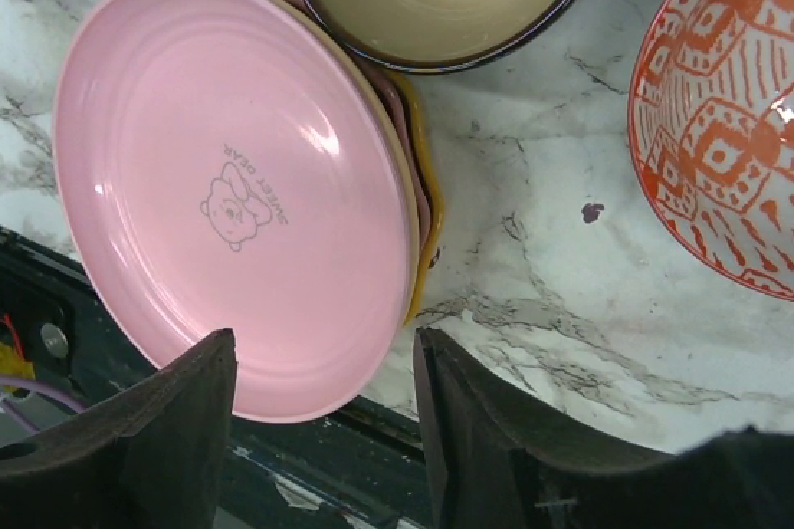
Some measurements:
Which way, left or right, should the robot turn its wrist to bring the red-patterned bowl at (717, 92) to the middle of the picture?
right
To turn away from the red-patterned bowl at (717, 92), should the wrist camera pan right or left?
left
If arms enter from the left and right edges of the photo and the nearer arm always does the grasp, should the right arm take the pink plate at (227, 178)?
no
